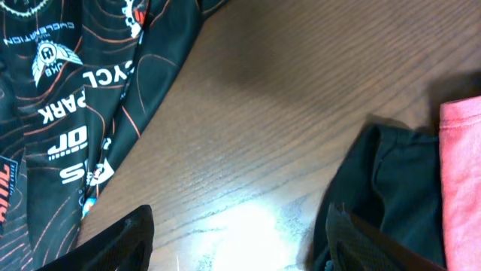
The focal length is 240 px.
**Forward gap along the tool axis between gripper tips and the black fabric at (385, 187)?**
8.9 centimeters along the approach axis.

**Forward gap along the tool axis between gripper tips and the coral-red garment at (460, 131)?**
9.0 centimeters along the approach axis.

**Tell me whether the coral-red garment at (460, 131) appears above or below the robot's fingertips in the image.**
In the image, the coral-red garment at (460, 131) is above the robot's fingertips.

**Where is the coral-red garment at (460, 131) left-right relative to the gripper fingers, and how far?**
Best guess: 16.1 centimeters to the right.

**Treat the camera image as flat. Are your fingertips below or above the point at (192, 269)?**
In the camera image, the fingertips are above the point at (192, 269).

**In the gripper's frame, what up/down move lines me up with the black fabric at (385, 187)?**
Shift 4.9 centimeters down.

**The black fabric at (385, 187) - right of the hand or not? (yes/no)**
yes

